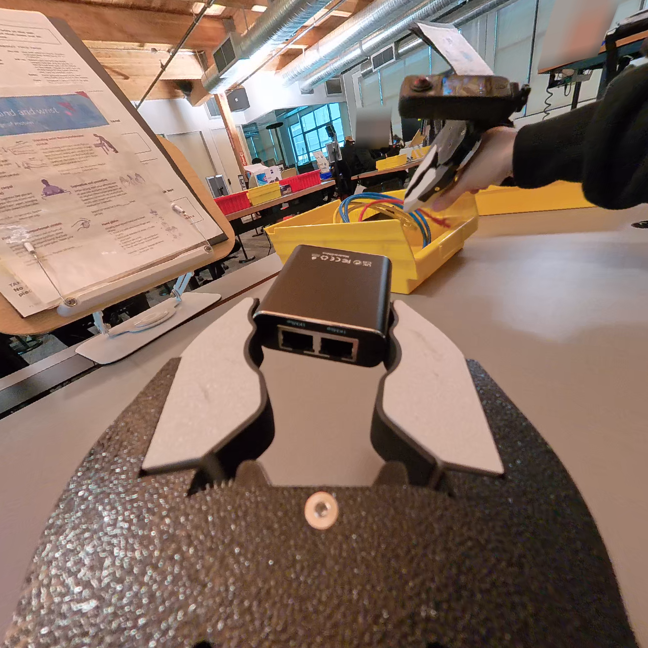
Which is farther out, the spot at pixel (166, 11) or the small black two-port metal switch located at (324, 303)? Reply in plain English. -> The spot at pixel (166, 11), by depth.
Which is farther out, the spot at pixel (576, 243) or the spot at pixel (369, 31)? Reply in plain English. -> The spot at pixel (369, 31), by depth.
Which is farther out, the spot at pixel (409, 435) or the spot at pixel (642, 189)? Reply in plain English. -> The spot at pixel (642, 189), by depth.
Which is farther out, the spot at pixel (95, 9) or the spot at pixel (551, 348)? Reply in plain English. -> The spot at pixel (95, 9), by depth.
In the actual world, the small black two-port metal switch located at (324, 303) is how far from the spot at pixel (95, 9)? No need to be exact. Reply in plain English. -> The distance is about 640 centimetres.
